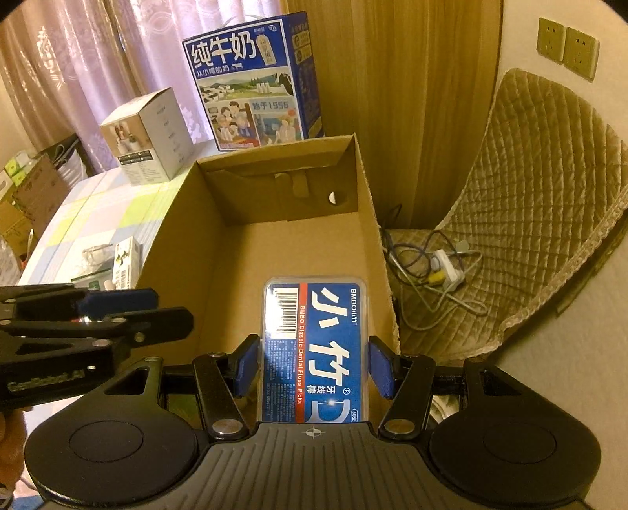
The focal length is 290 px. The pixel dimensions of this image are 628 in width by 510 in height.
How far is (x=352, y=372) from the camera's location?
0.406ft

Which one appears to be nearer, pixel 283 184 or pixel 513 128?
pixel 283 184

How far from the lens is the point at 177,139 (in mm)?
565

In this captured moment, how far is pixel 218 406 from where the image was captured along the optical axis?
0.064 metres

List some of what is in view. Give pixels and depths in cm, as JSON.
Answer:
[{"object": "power strip", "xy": [448, 269], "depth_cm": 68.8}, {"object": "blue dental floss pick case", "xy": [316, 349], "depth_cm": 12.9}, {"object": "open cardboard box", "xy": [369, 204], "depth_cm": 26.0}, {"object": "quilted chair", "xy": [542, 220], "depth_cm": 42.8}]

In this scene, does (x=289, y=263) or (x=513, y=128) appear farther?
(x=513, y=128)

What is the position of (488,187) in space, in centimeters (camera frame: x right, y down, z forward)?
(42.9, -20.8, 60.5)

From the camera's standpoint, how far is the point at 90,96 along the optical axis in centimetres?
103.7

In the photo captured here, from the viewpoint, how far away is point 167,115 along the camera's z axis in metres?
0.514

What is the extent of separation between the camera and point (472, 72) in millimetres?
523

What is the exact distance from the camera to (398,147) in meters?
0.711

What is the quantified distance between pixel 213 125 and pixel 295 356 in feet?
1.925

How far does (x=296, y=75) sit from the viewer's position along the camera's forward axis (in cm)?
41.7

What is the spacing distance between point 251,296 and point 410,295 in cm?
48.2

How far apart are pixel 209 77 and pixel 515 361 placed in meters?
1.017

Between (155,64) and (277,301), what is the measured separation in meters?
1.570

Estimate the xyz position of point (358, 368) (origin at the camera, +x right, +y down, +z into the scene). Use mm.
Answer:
(20, 42, 124)

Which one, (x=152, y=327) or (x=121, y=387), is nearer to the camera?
(x=121, y=387)
